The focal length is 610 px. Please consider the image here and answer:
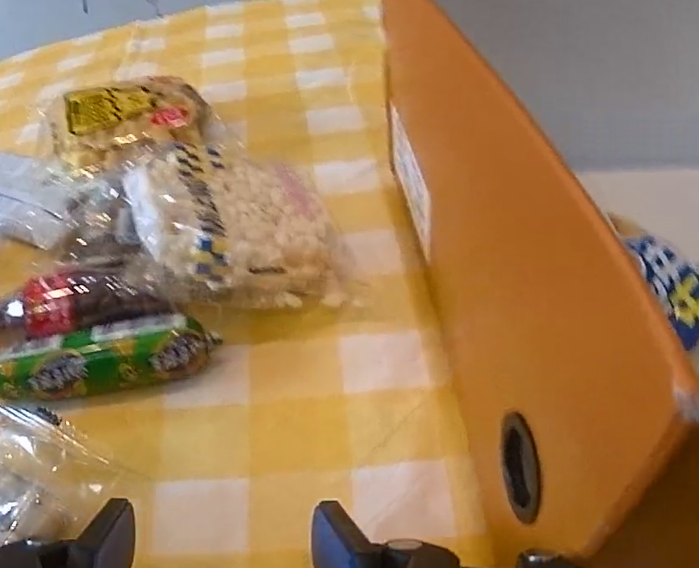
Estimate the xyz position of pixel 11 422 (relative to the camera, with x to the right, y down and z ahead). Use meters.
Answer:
(-0.104, 0.042, 0.171)

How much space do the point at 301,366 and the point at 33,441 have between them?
0.095m

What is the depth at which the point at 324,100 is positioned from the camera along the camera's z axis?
354mm

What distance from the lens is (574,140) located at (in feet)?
0.936

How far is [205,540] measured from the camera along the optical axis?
0.173m

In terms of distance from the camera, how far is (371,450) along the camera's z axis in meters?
0.194

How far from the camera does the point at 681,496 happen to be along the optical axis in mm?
85

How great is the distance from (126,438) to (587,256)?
0.539 feet

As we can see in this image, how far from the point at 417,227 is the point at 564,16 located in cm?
11.5

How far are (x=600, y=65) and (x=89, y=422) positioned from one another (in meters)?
0.260

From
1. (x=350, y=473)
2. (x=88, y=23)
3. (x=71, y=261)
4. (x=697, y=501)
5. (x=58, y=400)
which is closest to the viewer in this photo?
(x=697, y=501)

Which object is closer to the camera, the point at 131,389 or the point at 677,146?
the point at 131,389

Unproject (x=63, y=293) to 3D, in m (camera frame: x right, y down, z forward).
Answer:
(-0.104, 0.002, 0.213)

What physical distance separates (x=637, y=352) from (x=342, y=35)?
39.2cm

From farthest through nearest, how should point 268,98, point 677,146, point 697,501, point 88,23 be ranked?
point 88,23
point 268,98
point 677,146
point 697,501

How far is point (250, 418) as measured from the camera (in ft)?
0.671

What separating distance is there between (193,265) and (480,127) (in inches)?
4.22

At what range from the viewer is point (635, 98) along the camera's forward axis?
0.271 meters

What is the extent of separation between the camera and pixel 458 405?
205 mm

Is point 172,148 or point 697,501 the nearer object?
point 697,501

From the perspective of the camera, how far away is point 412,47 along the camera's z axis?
0.193 m

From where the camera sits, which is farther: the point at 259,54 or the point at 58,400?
the point at 259,54

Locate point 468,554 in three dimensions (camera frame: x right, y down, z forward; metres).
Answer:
(0.037, 0.076, 0.168)
